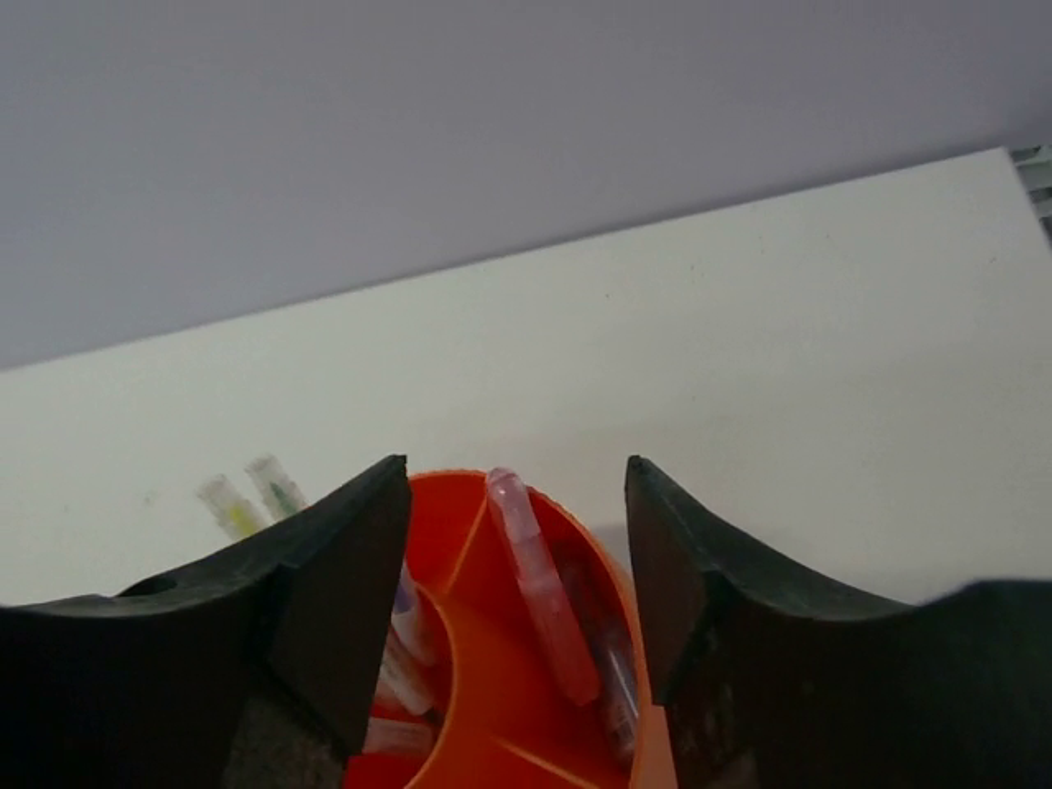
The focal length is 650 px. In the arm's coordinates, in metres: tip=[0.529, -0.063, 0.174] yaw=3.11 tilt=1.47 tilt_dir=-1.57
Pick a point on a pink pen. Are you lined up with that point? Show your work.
Pink pen: pixel (543, 590)
Spot straight below the gripper: (592, 555)
Gap right in the image ≈ -0.018 m
Gap up in the image ≈ -0.008 m
Image right, in the arm's axes = (cos(yaw), sin(yaw)) = (cos(3.11), sin(3.11)) = (-1.000, 0.032)
Image up, in the arm's axes = (-sin(yaw), cos(yaw)) = (-0.032, -1.000)
Move = gap right × image right + gap up × image up = -0.018 × (-1.000, 0.032) + (-0.008) × (-0.032, -1.000) = (0.018, 0.007) m
Goal = tip + move = (0.529, -0.063) + (0.018, 0.007) = (0.547, -0.056) m
Length of the move = √(0.018² + 0.007²) = 0.019 m
Lined up (within 0.02 m)? 0.019 < 0.02, so yes
